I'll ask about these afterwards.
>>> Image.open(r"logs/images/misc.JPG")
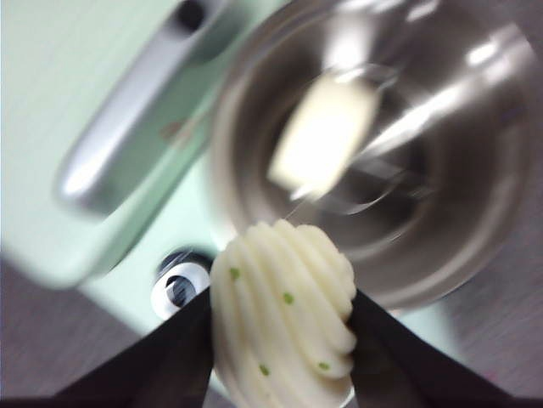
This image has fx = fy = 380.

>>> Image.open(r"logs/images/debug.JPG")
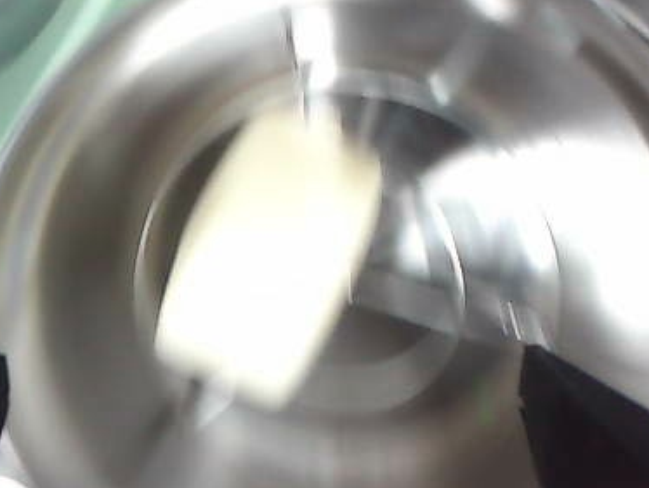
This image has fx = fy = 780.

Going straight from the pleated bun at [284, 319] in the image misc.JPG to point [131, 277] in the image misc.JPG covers 195 millimetres.
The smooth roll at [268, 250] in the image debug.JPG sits 173 millimetres from the camera.
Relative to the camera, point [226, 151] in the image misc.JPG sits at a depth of 182 millimetres.
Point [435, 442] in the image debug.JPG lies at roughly 202 millimetres from the camera.
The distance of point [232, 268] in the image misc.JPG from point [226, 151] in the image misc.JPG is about 85 millimetres.
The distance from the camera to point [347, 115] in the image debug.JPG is 192 millimetres.
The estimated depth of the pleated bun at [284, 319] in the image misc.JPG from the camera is 100 millimetres.
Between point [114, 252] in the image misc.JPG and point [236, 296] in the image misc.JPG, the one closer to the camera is point [236, 296] in the image misc.JPG.
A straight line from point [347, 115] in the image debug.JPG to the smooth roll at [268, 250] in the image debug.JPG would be 42 millimetres long.
